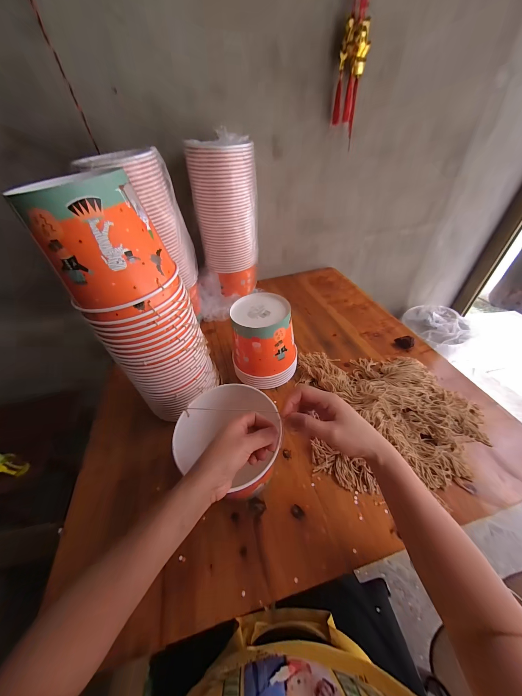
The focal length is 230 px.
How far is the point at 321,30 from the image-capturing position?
1.792 feet

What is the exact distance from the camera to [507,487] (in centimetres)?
38.4

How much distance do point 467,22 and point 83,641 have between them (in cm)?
140.5

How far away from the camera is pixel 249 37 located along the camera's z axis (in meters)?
0.54

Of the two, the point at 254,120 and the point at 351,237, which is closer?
the point at 254,120

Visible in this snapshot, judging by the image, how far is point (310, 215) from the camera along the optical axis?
82.6 cm

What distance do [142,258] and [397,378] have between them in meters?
0.52

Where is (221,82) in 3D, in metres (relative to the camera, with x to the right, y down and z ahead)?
(-0.100, -0.671, 0.583)

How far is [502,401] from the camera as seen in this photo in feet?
4.02

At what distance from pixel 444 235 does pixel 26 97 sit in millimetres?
1479

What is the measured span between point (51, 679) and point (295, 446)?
366mm

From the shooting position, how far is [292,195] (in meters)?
0.77

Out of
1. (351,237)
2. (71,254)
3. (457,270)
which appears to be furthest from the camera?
(457,270)

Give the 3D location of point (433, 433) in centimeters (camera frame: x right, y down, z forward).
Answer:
(32.2, 16.0, 43.2)

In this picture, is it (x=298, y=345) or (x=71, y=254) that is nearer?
(x=71, y=254)

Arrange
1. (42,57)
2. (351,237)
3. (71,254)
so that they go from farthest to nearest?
(351,237) > (42,57) > (71,254)

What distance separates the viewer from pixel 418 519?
262 mm

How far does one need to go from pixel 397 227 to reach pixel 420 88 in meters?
0.39

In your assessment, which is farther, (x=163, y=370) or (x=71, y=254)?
(x=163, y=370)

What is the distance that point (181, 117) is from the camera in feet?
2.00

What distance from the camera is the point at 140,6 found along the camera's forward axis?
47.5 cm

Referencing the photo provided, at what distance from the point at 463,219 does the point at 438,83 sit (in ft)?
1.72

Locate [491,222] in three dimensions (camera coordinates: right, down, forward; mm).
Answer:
(1053, -573, 1057)
